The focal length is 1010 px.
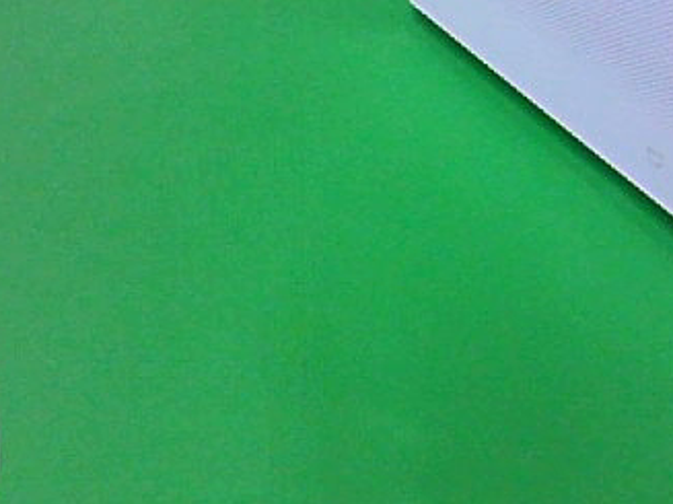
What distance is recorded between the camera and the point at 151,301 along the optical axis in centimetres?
45.8

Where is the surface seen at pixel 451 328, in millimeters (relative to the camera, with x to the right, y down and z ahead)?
(48, 32, 429)

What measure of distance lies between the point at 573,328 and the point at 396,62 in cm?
18.2

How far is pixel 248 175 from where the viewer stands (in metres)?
0.495

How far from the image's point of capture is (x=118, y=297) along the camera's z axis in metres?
0.461

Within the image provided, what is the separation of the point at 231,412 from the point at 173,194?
122mm

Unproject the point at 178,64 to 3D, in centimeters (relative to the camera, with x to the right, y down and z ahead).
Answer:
(-8.6, -10.1, 54.9)

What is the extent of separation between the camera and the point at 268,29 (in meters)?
0.557

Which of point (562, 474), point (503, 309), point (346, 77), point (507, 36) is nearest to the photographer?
point (562, 474)

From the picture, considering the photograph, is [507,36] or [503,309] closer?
[503,309]

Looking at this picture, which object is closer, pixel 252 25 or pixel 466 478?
pixel 466 478

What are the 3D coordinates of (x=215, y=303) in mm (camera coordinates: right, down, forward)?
(-52, 22, 453)

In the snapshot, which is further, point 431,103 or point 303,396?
point 431,103

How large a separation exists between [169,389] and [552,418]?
0.505 feet

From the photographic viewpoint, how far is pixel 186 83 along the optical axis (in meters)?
0.539

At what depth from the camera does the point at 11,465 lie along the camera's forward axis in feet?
1.378

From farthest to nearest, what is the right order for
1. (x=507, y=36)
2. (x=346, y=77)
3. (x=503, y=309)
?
(x=346, y=77) > (x=507, y=36) > (x=503, y=309)

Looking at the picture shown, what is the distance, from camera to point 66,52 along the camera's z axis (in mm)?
566

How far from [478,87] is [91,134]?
0.199 metres

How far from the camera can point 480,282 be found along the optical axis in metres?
0.441

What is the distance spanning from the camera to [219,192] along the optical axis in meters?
0.491

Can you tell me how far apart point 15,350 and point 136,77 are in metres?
0.167

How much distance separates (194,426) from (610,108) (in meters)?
0.219
